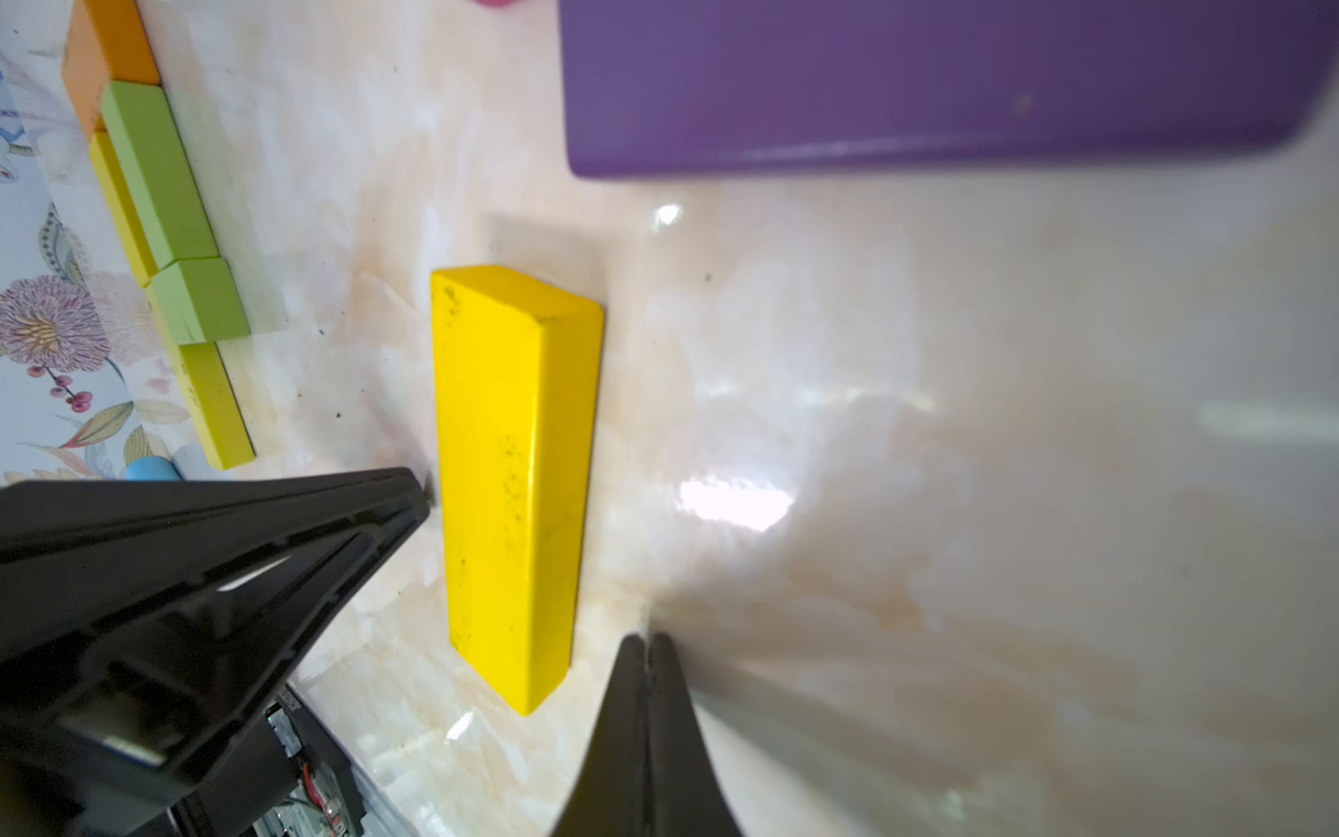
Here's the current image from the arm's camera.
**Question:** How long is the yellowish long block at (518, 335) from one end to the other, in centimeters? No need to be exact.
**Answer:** 9

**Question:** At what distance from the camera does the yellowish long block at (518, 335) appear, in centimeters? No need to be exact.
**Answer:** 7

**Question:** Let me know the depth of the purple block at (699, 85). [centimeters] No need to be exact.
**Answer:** 5

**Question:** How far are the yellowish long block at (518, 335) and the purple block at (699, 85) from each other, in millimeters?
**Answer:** 41

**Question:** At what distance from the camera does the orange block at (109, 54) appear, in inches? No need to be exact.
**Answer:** 7

